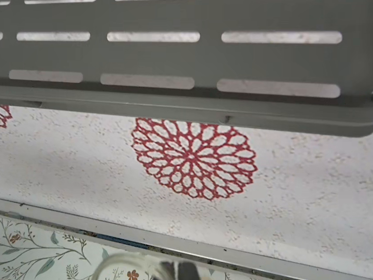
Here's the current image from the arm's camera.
Query: Could you figure out which of point x=192, y=108 and point x=90, y=150 is farther away?
Result: Point x=90, y=150
Query: Depth to point x=64, y=62, please. Use cm.
Result: 23.4cm
Query: How long would a straight line from point x=90, y=150 to point x=320, y=229 be in cm?
Result: 34.6cm
Query: Estimate how far from the lens point x=320, y=229 is. Use cm.
Result: 43.1cm
Query: Depth-wise, how much farther is point x=117, y=237 than point x=60, y=48 in cm?
Result: 29.5cm
Query: depth from camera for point x=350, y=253
Use cm.
Result: 44.6cm
